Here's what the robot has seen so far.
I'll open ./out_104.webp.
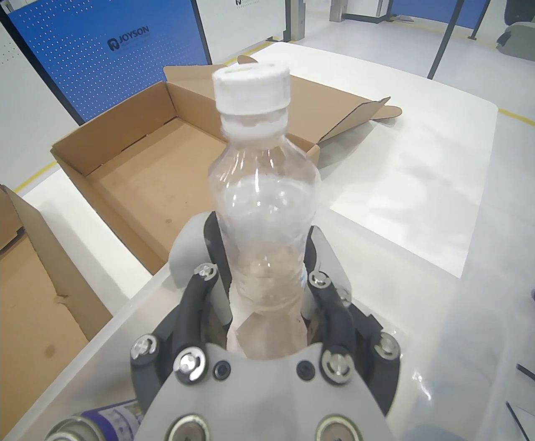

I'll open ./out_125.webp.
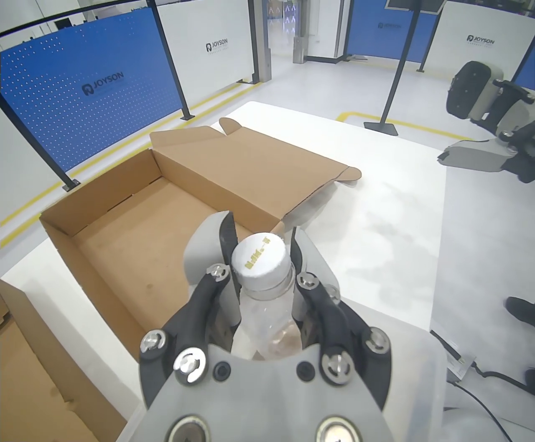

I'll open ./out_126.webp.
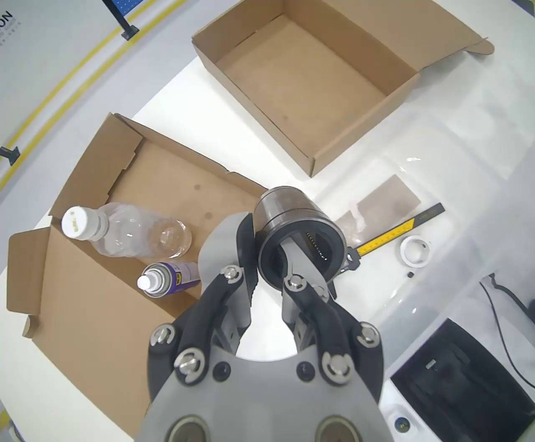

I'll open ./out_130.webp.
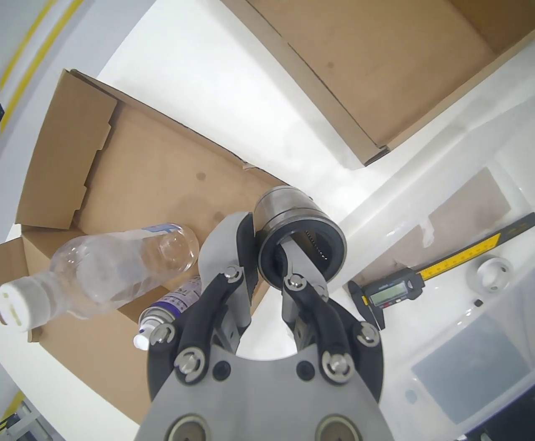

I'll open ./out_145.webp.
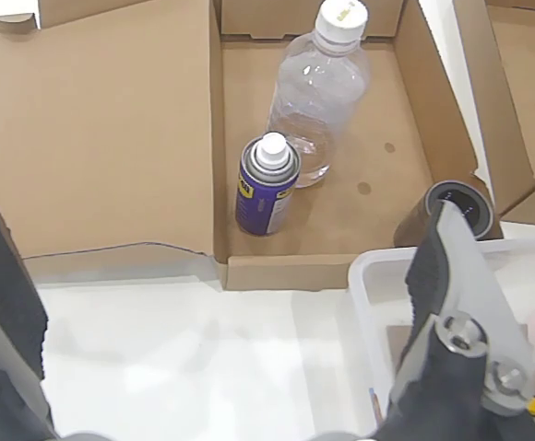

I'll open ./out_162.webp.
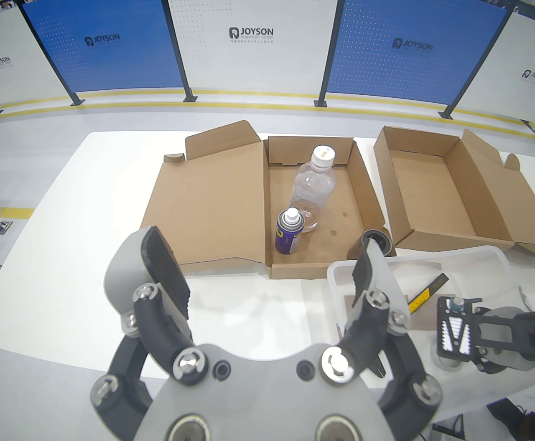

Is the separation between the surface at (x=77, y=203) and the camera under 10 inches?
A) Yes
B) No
B

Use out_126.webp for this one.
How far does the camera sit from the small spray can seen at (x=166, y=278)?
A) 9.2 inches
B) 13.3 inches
A

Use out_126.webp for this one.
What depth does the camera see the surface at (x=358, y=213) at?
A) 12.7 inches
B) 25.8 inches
A

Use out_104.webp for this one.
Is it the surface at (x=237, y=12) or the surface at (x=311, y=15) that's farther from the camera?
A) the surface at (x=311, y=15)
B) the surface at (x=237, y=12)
A

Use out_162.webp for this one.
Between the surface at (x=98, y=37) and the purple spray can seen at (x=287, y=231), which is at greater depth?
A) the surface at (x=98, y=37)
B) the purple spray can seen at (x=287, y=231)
A

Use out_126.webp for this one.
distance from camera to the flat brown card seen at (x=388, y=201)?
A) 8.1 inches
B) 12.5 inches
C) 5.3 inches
B

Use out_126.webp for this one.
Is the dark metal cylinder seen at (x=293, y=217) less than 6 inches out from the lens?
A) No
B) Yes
B

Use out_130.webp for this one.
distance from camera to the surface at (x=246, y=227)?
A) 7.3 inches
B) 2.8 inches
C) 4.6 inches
C

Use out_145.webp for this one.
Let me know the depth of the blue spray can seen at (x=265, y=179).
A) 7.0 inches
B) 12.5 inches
B

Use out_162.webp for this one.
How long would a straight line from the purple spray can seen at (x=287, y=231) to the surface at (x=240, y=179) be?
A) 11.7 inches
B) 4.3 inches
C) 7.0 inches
C

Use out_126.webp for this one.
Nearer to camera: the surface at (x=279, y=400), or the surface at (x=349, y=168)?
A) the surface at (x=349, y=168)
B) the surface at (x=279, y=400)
B

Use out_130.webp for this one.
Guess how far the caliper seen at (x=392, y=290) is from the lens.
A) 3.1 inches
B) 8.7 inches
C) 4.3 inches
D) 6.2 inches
B

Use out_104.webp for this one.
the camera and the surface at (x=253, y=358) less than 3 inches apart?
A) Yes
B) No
B

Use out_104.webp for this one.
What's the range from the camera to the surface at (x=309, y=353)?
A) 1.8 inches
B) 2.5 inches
B

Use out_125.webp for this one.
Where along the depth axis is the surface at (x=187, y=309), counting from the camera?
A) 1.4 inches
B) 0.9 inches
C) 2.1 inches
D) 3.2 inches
D

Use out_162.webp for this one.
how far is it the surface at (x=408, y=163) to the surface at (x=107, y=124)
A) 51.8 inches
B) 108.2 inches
B

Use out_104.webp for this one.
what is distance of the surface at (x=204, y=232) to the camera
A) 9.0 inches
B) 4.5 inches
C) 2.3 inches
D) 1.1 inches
B

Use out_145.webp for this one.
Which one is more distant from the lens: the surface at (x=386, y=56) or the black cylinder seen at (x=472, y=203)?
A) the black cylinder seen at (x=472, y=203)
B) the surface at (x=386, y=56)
B

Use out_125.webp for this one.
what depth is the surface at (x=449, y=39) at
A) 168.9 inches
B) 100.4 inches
B

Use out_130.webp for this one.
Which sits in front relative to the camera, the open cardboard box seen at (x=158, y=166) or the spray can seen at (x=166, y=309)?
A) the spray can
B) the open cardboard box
A

